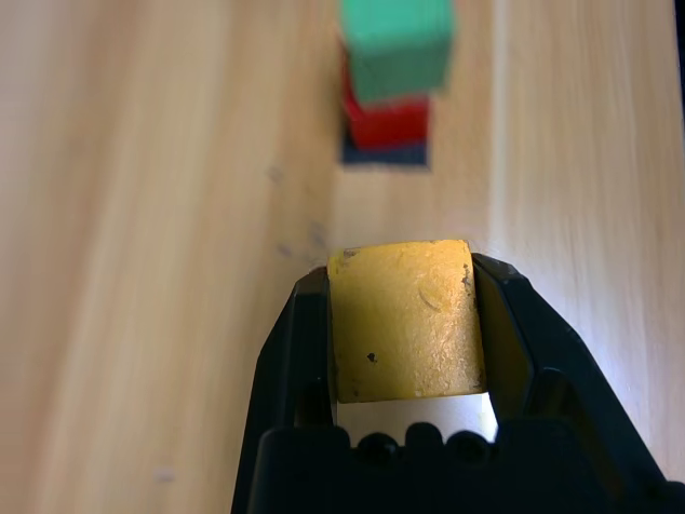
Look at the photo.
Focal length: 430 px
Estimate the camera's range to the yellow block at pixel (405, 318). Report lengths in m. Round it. 0.12 m.
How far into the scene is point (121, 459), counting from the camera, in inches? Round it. Estimated at 8 in.
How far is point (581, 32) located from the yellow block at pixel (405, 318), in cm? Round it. Just about 21 cm.
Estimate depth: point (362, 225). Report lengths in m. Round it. Its depth is about 0.23 m.
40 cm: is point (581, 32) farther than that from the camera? no
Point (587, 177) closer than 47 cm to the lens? yes
